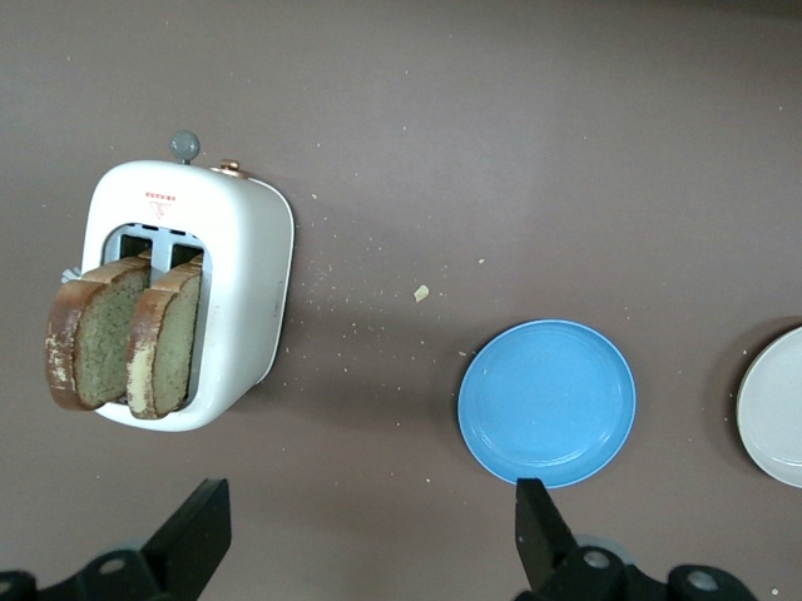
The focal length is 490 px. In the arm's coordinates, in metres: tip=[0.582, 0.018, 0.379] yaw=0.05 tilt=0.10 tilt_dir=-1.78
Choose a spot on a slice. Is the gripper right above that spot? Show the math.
Slice: at (93, 306)
Going straight down, the gripper lands at: (404, 299)
Offset right in the picture ~ -0.206 m
Offset up in the picture ~ 0.035 m
Picture right, in the arm's axes = (cos(yaw), sin(yaw)) = (cos(0.05), sin(0.05)) = (0.999, 0.050)
Picture up, in the arm's axes = (-sin(yaw), cos(yaw)) = (-0.050, 0.999)
Move = offset right * picture right + offset up * picture up = -0.206 * (0.999, 0.050) + 0.035 * (-0.050, 0.999) = (-0.208, 0.025) m
Goal = tip + move = (0.582, 0.018) + (-0.208, 0.025) = (0.374, 0.043) m
Length of the move = sqrt((-0.208)**2 + 0.025**2) = 0.209 m
Lined up (within 0.02 m)? 0.209 >= 0.02, so no
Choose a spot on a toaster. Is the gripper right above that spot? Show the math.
Toaster: at (179, 212)
Going straight down, the gripper lands at: (404, 299)
Offset right in the picture ~ -0.167 m
Offset up in the picture ~ 0.097 m
Picture right, in the arm's axes = (cos(yaw), sin(yaw)) = (cos(0.05), sin(0.05)) = (0.999, 0.050)
Picture up, in the arm's axes = (-sin(yaw), cos(yaw)) = (-0.050, 0.999)
Move = offset right * picture right + offset up * picture up = -0.167 * (0.999, 0.050) + 0.097 * (-0.050, 0.999) = (-0.172, 0.089) m
Goal = tip + move = (0.582, 0.018) + (-0.172, 0.089) = (0.410, 0.107) m
Length of the move = sqrt((-0.172)**2 + 0.089**2) = 0.194 m
Lined up (within 0.02 m)? 0.194 >= 0.02, so no
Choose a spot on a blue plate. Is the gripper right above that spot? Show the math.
Blue plate: at (546, 393)
Going straight down, the gripper lands at: (404, 299)
Offset right in the picture ~ 0.161 m
Offset up in the picture ~ -0.110 m
Picture right, in the arm's axes = (cos(yaw), sin(yaw)) = (cos(0.05), sin(0.05)) = (0.999, 0.050)
Picture up, in the arm's axes = (-sin(yaw), cos(yaw)) = (-0.050, 0.999)
Move = offset right * picture right + offset up * picture up = 0.161 * (0.999, 0.050) + (-0.110) * (-0.050, 0.999) = (0.166, -0.102) m
Goal = tip + move = (0.582, 0.018) + (0.166, -0.102) = (0.748, -0.084) m
Length of the move = sqrt(0.166**2 + (-0.102)**2) = 0.195 m
Lined up (within 0.02 m)? 0.195 >= 0.02, so no
